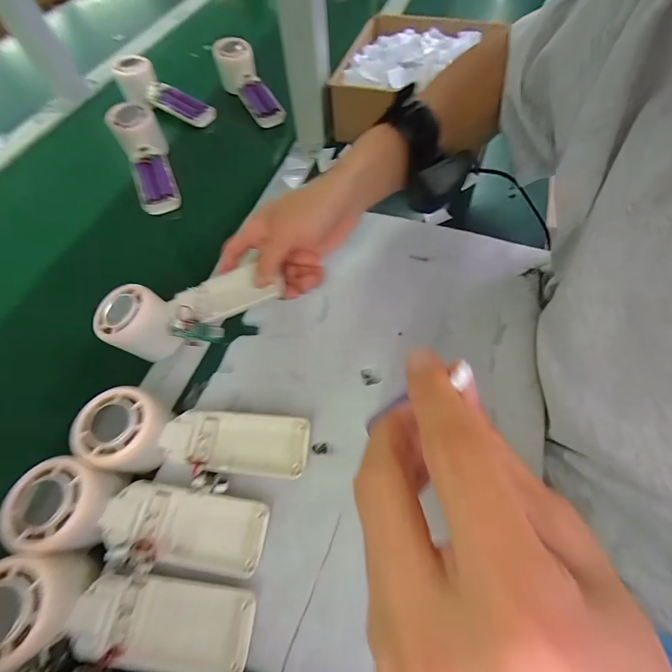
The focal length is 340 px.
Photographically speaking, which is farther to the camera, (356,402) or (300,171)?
(300,171)

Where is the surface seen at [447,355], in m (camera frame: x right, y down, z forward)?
(0.100, 0.018, 0.306)

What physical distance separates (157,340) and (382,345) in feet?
0.676

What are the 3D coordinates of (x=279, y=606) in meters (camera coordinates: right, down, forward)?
(-0.037, 0.179, 0.224)

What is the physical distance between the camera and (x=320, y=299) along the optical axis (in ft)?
1.120

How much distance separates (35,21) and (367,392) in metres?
0.744

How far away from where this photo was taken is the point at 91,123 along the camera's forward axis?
0.530 m

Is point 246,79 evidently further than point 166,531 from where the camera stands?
Yes

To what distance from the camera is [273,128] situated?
0.517 metres

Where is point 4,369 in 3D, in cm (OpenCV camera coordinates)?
(-33.4, 3.4, 34.1)

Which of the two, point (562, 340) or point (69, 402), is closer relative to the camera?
point (562, 340)

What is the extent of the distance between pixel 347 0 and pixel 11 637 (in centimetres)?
118.9

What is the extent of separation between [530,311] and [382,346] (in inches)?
5.47

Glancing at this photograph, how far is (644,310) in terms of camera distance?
7.43 inches

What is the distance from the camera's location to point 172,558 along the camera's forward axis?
0.228m

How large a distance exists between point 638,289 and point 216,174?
2.024 feet

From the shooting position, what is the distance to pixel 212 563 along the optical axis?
0.229 metres

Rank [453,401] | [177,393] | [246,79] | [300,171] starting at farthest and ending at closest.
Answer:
[246,79] > [300,171] > [177,393] > [453,401]

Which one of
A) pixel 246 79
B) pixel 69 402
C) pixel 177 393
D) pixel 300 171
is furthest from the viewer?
pixel 246 79

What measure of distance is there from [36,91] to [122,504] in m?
0.763

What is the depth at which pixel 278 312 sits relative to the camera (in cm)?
33.3

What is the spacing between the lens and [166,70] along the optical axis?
650 millimetres

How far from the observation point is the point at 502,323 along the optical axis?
12.29 inches
